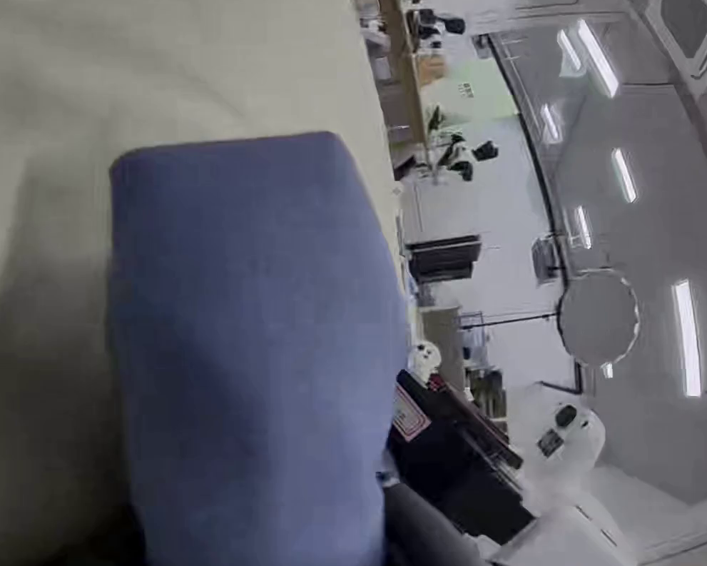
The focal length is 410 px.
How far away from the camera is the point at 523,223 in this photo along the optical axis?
24.082 ft

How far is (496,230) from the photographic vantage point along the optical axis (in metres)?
7.334

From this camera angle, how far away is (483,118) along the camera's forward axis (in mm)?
4795

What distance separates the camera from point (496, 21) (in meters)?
5.810

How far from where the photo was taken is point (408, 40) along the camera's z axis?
1.562 metres

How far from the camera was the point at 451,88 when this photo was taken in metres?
4.945

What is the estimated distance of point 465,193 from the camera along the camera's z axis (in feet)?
23.998

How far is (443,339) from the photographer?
3.665 meters

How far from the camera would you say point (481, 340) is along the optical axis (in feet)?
24.250
